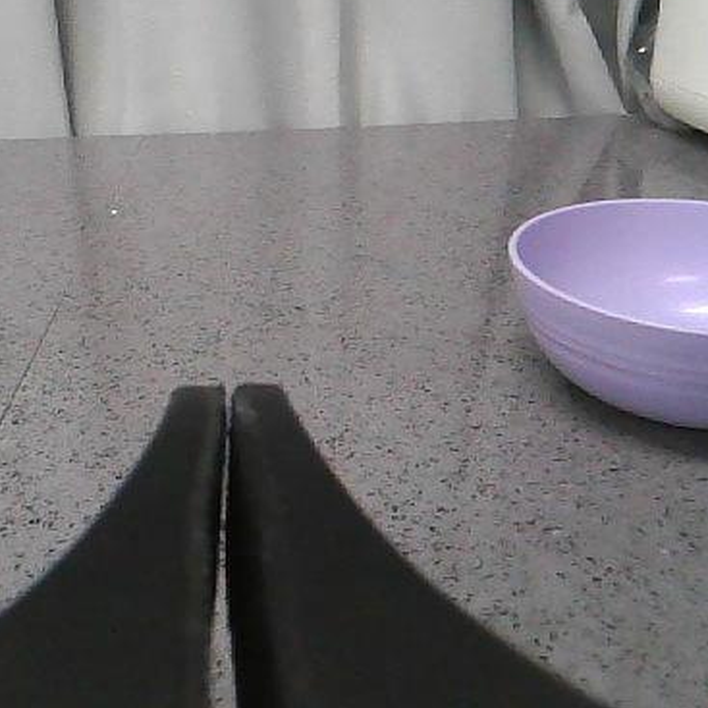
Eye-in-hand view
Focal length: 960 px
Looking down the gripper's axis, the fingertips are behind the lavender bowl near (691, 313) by 26.5cm.
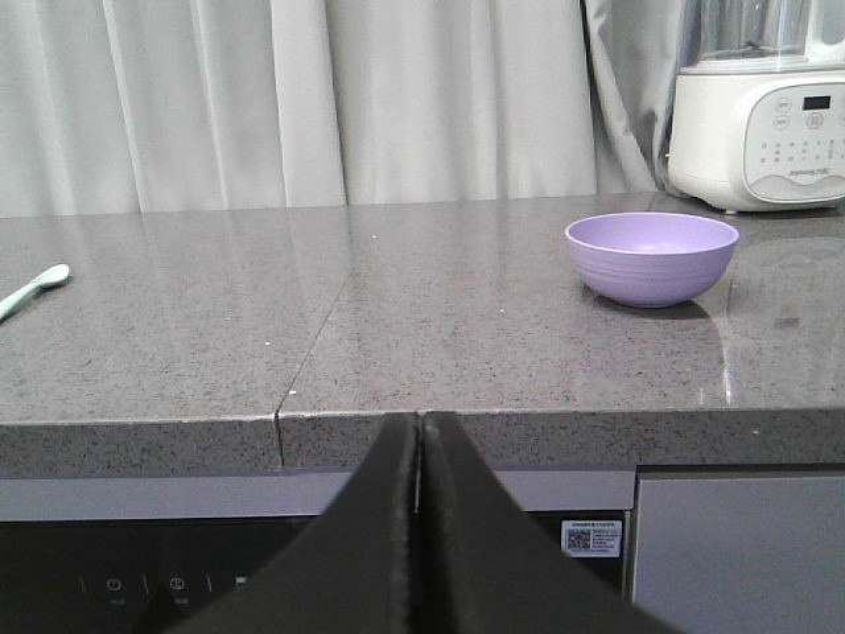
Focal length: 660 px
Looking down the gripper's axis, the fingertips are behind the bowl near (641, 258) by 36.8cm.
